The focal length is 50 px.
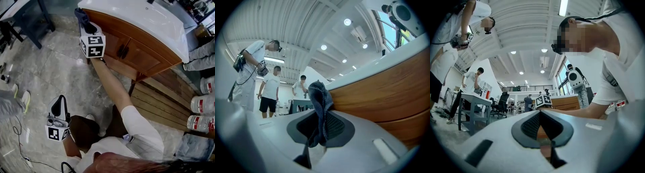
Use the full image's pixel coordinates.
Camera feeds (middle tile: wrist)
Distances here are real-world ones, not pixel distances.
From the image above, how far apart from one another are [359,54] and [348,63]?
1.895 meters

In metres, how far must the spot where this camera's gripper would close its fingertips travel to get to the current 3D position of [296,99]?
0.809

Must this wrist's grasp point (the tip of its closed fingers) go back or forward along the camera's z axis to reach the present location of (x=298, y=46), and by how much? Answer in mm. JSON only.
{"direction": "forward", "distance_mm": 1668}

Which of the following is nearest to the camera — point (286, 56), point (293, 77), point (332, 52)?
point (286, 56)

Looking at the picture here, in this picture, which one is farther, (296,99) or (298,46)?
(298,46)

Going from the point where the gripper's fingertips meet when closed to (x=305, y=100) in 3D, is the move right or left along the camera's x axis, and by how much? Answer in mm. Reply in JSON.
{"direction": "left", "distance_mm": 304}

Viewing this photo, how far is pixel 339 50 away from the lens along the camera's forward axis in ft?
17.364

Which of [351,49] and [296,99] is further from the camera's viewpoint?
[351,49]

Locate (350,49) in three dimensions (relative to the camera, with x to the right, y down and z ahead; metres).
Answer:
(3.324, -4.262, 4.991)

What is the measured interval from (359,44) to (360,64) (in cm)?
238.3

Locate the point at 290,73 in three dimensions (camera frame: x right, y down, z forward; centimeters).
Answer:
(-273.3, -96.1, 383.6)

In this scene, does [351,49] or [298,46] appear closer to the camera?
[298,46]

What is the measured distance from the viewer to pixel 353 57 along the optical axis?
5771 millimetres

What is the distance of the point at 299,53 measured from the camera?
216.8 cm

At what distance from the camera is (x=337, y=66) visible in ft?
26.593

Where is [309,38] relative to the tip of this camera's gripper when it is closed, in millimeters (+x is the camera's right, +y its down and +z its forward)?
(-493, -1860, 1440)

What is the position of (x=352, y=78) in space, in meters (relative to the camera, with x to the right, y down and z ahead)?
(0.065, -0.015, 0.101)

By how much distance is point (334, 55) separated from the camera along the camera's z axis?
6156mm

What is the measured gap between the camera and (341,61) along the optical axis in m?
7.008

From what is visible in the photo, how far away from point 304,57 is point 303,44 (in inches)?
31.04

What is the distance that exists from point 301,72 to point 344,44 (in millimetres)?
5401

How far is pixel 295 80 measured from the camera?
191.84 inches

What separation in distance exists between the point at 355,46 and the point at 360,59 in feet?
5.421

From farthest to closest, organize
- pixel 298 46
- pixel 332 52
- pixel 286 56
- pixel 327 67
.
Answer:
1. pixel 327 67
2. pixel 332 52
3. pixel 286 56
4. pixel 298 46

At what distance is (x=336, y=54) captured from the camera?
6021 millimetres

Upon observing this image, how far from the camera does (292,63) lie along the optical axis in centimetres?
276.5

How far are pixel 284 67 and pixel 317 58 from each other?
15.405 ft
